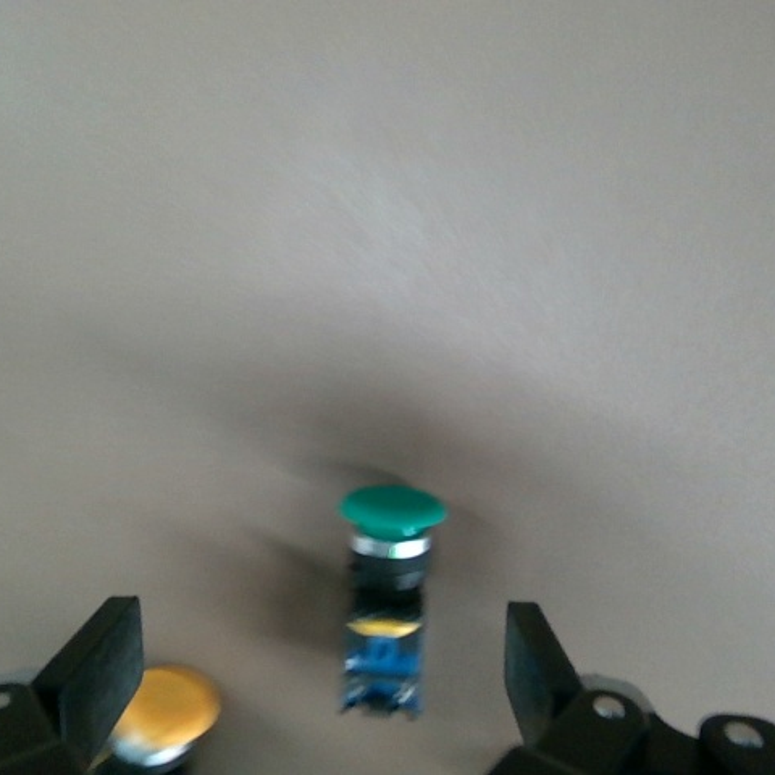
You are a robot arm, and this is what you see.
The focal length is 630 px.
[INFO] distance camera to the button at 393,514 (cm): 22.8
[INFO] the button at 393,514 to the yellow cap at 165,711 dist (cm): 12.1
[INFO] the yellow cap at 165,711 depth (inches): 9.6
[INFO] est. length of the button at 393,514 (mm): 39
